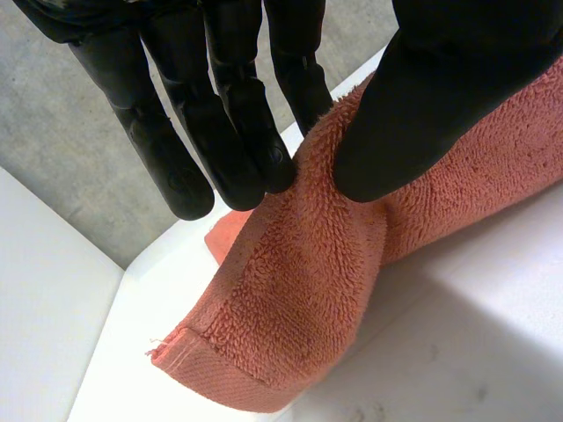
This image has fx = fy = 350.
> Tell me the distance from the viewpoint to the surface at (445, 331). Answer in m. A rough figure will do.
It's roughly 0.15 metres from the lens.
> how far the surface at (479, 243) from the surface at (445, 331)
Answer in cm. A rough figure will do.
Approximately 5 centimetres.
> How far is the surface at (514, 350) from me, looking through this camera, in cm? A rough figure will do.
I'd estimate 13 centimetres.
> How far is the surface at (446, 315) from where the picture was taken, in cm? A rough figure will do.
That's 16 centimetres.
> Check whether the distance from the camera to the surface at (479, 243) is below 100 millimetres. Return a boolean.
False
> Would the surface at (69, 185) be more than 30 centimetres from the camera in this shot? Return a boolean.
True
